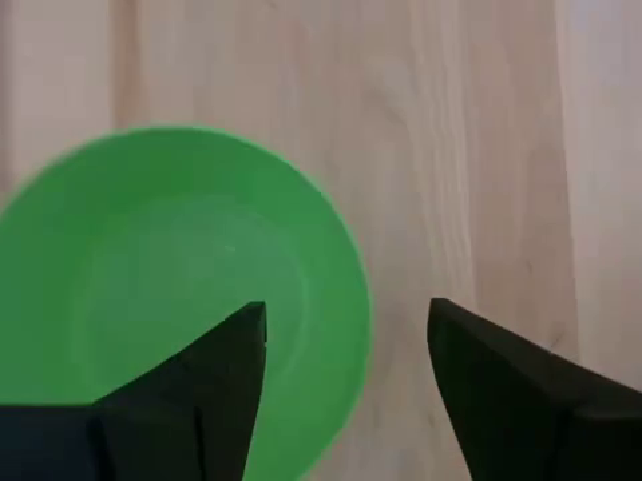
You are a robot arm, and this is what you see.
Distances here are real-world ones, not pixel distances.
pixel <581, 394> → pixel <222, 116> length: 145 mm
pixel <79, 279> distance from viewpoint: 146 mm
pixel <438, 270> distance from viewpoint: 172 mm
